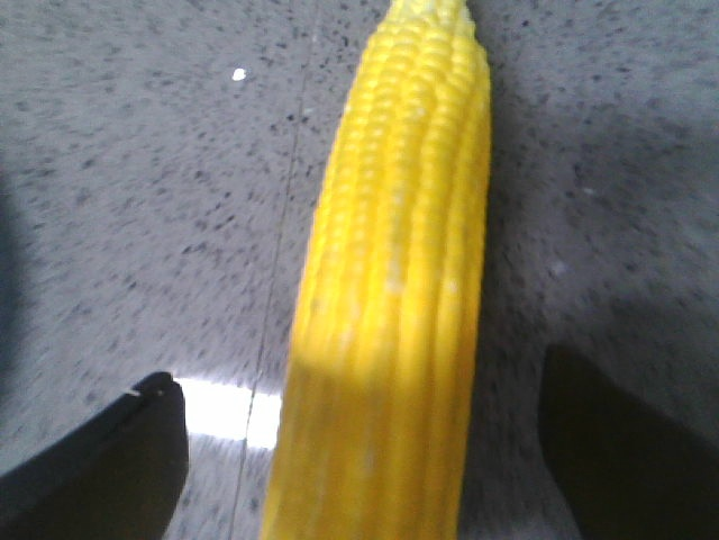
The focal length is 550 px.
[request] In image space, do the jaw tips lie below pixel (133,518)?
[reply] no
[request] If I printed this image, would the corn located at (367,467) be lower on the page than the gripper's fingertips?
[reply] yes
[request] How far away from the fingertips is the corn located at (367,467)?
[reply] 15 millimetres
